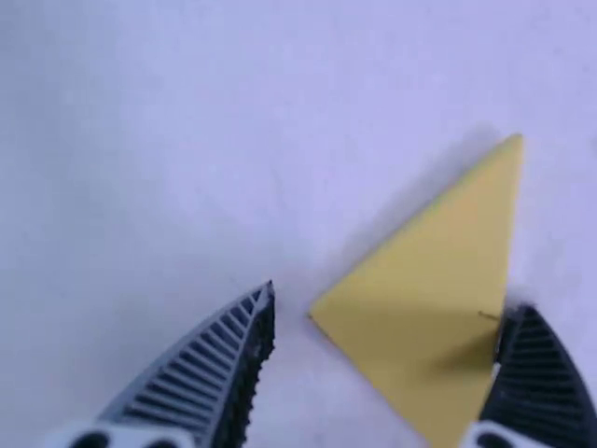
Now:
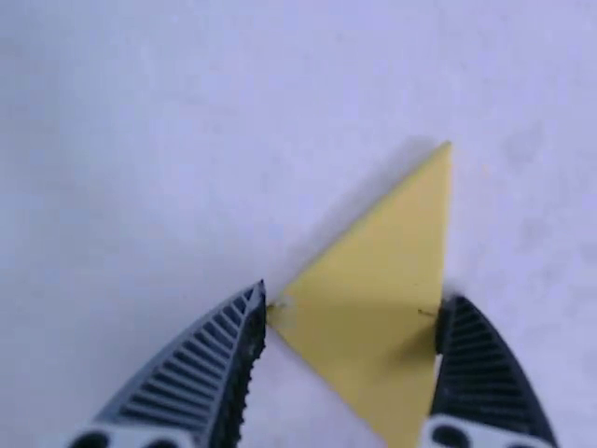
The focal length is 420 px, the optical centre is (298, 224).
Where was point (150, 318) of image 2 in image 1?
[202, 283]
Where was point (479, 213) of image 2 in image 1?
[546, 197]
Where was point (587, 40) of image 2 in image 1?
out of view
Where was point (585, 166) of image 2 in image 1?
out of view
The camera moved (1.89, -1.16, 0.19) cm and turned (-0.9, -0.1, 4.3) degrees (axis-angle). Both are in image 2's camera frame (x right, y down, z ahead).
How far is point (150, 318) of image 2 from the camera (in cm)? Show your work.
Same point in image 1: (202, 283)
Lens distortion: small
With the camera's turn undone = (202, 283) rotated by (0.9, 0.1, -4.3) degrees = (207, 283)
Shift in x = 207 − 150 = 57 px
Pixels from centre = 207 − 298 = -91 px
Depth = (focal length × move right − pixels from centre × move ahead) / shift = (420 × 1.89 − (-91) × 0.19) / 57 = (793.8 − (-17.29)) / 57 = 811.09 / 57 = 14.2 cm
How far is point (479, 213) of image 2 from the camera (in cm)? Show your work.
Same point in image 1: (546, 197)
Lens distortion: small
With the camera's turn undone = (546, 197) rotated by (0.9, 0.1, -4.3) degrees = (544, 172)
Shift in x = 544 − 479 = 65 px
Pixels from centre = 544 − 298 = 246 px
Depth = (focal length × move right − pixels from centre × move ahead) / shift = (420 × 1.89 − 246 × 0.19) / 65 = (793.8 − 46.74) / 65 = 747.06 / 65 = 11.5 cm
